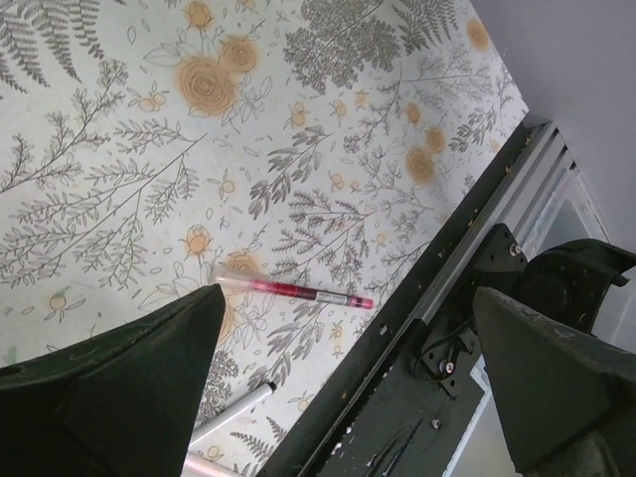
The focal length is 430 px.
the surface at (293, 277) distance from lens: 0.35 m.
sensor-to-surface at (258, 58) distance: 0.35 m.
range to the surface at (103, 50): 0.30 m.
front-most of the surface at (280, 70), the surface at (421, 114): The surface at (280, 70).
